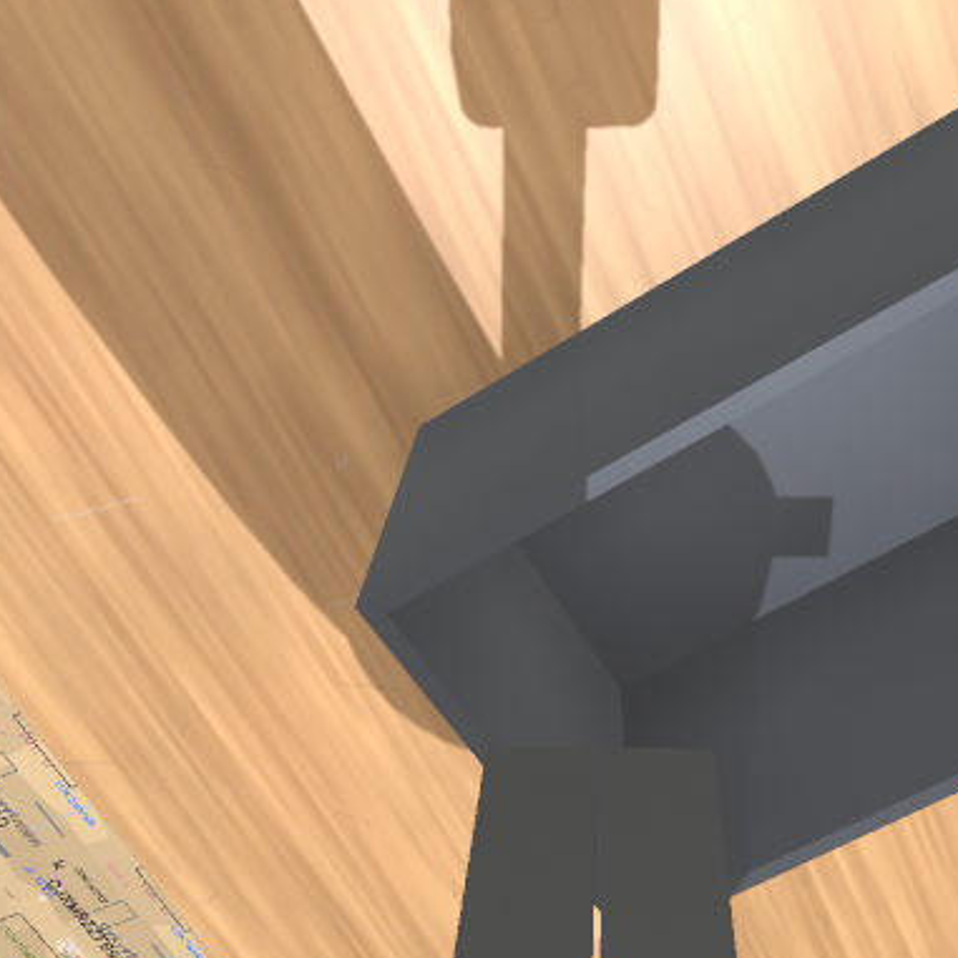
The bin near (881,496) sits 15 cm from the gripper's fingertips.
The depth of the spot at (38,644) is 27 cm.
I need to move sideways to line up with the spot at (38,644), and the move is 14 cm to the left.
